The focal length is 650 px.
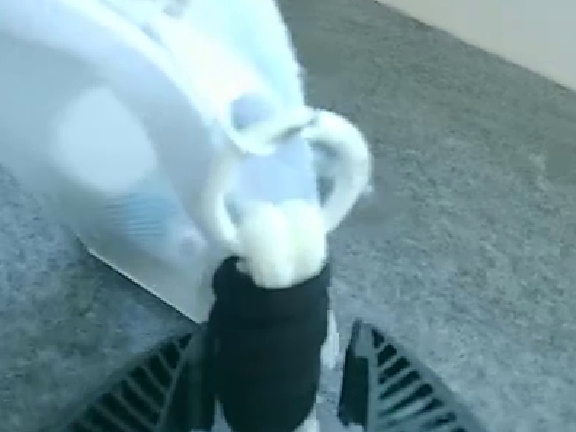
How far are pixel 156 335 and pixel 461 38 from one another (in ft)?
1.131

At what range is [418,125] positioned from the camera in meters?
0.391

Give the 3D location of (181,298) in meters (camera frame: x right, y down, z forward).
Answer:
(-0.043, 0.033, 0.259)

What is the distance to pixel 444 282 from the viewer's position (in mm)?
302

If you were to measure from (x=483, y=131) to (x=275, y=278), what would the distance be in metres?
0.310

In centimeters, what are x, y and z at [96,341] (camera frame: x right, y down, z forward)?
(-7.3, 4.8, 24.8)

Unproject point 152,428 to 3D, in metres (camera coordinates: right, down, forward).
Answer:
(-0.020, 0.032, 0.098)

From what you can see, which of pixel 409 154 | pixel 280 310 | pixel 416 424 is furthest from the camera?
pixel 409 154

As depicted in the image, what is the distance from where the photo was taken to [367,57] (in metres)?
0.441

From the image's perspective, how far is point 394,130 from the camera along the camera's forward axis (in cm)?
38.3

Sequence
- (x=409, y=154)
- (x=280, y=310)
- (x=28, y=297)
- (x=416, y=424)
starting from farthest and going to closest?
(x=409, y=154), (x=28, y=297), (x=280, y=310), (x=416, y=424)

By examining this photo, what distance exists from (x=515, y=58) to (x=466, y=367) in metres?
0.280

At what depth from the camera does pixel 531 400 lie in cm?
26.3

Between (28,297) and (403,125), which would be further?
(403,125)

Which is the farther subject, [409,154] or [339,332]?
[409,154]

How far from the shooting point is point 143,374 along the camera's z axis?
111 mm

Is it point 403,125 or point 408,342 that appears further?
point 403,125

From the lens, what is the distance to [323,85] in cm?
40.7

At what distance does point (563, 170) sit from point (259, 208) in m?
0.316

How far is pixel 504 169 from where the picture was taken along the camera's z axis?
372 millimetres

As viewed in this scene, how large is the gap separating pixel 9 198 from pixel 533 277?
0.246 meters

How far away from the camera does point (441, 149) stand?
0.377 m
